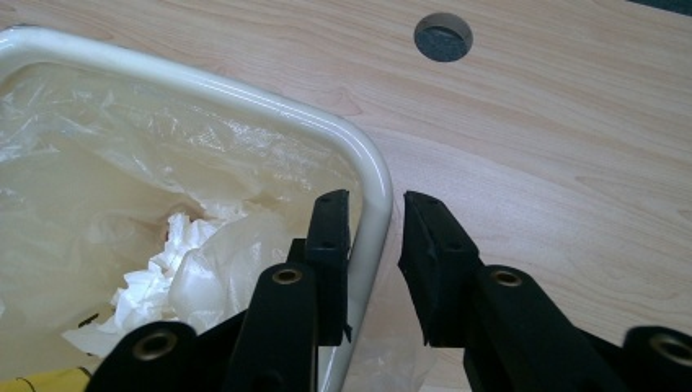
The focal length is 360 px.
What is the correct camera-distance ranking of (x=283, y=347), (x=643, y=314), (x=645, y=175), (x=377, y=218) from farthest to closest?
(x=645, y=175)
(x=643, y=314)
(x=377, y=218)
(x=283, y=347)

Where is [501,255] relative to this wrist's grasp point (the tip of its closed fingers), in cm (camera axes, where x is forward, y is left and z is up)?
(14.4, -10.5, -3.7)

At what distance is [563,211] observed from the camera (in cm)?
26.3

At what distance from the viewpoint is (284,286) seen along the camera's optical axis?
6.6 centimetres

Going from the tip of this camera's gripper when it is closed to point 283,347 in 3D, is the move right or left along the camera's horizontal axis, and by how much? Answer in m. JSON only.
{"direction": "left", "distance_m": 0.018}

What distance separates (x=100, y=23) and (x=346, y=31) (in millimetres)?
219

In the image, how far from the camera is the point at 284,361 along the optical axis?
50 millimetres

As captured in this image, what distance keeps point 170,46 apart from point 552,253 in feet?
1.151

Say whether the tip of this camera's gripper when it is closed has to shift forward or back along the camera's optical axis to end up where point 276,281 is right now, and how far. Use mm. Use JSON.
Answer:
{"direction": "back", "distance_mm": 45}

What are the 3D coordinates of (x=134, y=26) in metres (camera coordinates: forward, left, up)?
(0.311, 0.186, 0.149)

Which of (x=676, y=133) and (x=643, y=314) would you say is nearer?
(x=643, y=314)

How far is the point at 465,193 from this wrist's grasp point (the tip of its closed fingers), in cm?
17.7

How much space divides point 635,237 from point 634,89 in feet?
0.405

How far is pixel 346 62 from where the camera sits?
0.980 feet

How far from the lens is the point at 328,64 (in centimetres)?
29.9

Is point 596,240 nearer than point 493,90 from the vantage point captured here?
Yes

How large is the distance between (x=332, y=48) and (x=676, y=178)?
0.288 meters

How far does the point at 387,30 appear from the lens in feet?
1.001

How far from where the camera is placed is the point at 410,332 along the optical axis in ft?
0.808

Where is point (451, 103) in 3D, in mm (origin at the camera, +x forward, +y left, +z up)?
(287, -86, 75)

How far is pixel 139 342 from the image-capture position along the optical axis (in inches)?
2.20

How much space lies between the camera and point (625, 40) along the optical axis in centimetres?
29.8

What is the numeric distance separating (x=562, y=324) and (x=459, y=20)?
0.311 meters

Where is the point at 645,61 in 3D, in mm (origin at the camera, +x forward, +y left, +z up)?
(293, -250, 112)

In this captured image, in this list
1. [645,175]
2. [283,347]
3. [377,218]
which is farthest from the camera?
[645,175]

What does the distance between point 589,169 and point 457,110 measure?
11.0 cm

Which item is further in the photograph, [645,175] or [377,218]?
[645,175]
